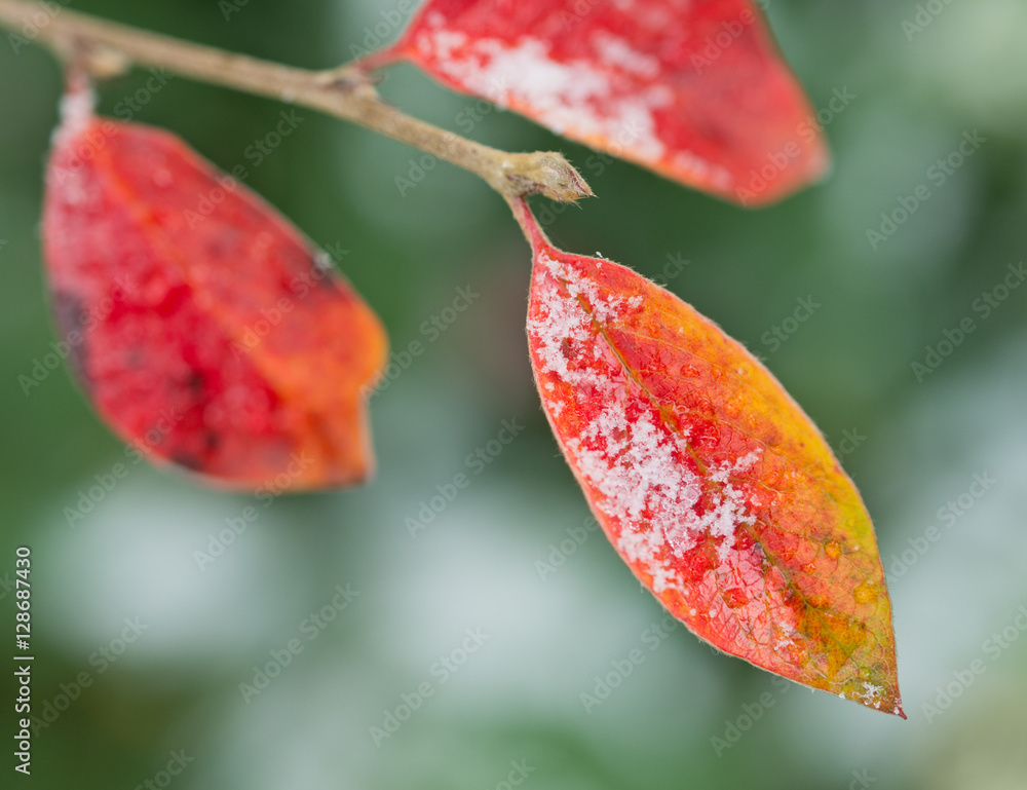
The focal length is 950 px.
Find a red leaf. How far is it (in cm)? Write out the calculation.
Position in the image: (709, 478)
Edge pixels: (520, 207), (894, 712)
Span in the image = sqrt((894 - 520)**2 + (712 - 207)**2) = 628 px
Real span ~ 3.9 cm
Distance = focal length * real span / span in the image = 950 * 3.9 / 628 = 5.9 cm
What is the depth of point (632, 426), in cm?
5.9
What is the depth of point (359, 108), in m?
0.072
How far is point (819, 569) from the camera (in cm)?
5.9
